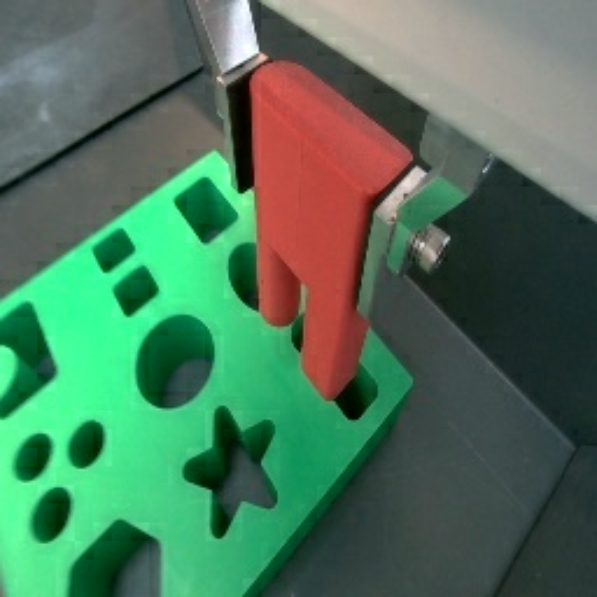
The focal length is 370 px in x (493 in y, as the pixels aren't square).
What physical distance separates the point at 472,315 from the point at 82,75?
45.3 centimetres

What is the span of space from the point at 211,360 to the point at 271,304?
0.115 m

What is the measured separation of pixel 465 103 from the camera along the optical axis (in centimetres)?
7.0

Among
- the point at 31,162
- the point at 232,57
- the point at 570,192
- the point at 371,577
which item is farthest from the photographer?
the point at 31,162

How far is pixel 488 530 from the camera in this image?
23.7 cm

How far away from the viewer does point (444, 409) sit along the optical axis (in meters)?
0.273

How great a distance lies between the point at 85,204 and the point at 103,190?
2.2cm

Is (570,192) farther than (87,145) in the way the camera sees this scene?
No

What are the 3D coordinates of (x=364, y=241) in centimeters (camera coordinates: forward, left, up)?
(11.8, -2.4, 1.4)

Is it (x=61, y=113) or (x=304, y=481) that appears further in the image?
(x=61, y=113)

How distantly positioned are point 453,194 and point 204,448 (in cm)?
17.7

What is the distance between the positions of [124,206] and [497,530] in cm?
38.5

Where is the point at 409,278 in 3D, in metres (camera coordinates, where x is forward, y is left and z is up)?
(0.325, -0.105, 0.013)

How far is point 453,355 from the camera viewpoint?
29.1 cm

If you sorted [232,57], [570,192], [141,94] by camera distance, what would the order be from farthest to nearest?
[141,94] → [232,57] → [570,192]

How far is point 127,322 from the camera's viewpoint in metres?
0.255

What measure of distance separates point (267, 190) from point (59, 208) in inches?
12.90

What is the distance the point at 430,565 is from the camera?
23.0 centimetres

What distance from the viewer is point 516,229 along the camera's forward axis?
9.54 inches

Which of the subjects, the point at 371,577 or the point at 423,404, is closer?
the point at 371,577

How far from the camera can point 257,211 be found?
0.522 feet

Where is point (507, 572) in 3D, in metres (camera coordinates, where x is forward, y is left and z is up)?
(0.227, -0.136, -0.130)

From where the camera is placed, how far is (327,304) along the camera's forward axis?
145 millimetres
